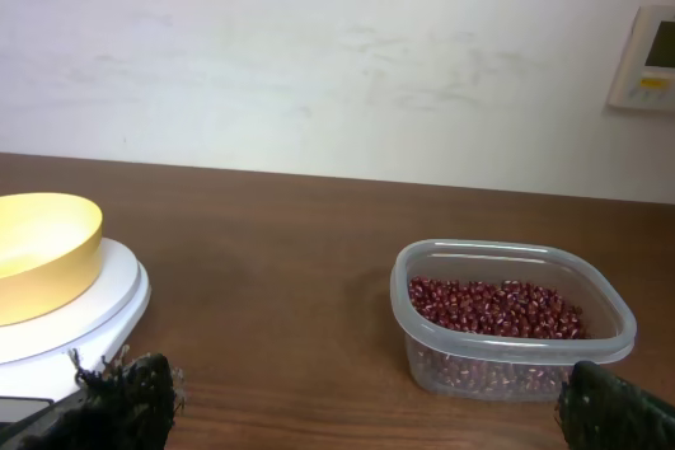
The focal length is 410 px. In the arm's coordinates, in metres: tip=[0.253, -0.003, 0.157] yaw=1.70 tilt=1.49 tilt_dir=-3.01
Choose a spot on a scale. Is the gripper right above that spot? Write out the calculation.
Scale: pixel (22, 368)
Where the gripper would land: below the image
Offset right in the image ≈ -0.217 m
Offset up in the image ≈ 0.117 m
Image right, in the arm's axes = (cos(yaw), sin(yaw)) = (cos(1.70), sin(1.70)) = (-0.129, 0.992)
Image up, in the arm's axes = (-sin(yaw), cos(yaw)) = (-0.992, -0.129)
Move = offset right × image right + offset up × image up = -0.217 × (-0.129, 0.992) + 0.117 × (-0.992, -0.129) = (-0.088, -0.230) m
Target = tip + move = (0.253, -0.003) + (-0.088, -0.230) = (0.165, -0.233) m
Distance to move = √((-0.088)² + (-0.230)²) = 0.246 m
Lined up (within 0.02 m)? 0.246 ≥ 0.02, so no
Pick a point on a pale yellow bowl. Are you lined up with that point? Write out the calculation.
Pale yellow bowl: pixel (36, 230)
Where the gripper would land: below the image
Offset right in the image ≈ -0.269 m
Offset up in the image ≈ 0.220 m
Image right, in the arm's axes = (cos(yaw), sin(yaw)) = (cos(1.70), sin(1.70)) = (-0.129, 0.992)
Image up, in the arm's axes = (-sin(yaw), cos(yaw)) = (-0.992, -0.129)
Move = offset right × image right + offset up × image up = -0.269 × (-0.129, 0.992) + 0.220 × (-0.992, -0.129) = (-0.184, -0.295) m
Target = tip + move = (0.253, -0.003) + (-0.184, -0.295) = (0.069, -0.298) m
Distance to move = √((-0.184)² + (-0.295)²) = 0.348 m
Lined up (within 0.02 m)? 0.348 ≥ 0.02, so no
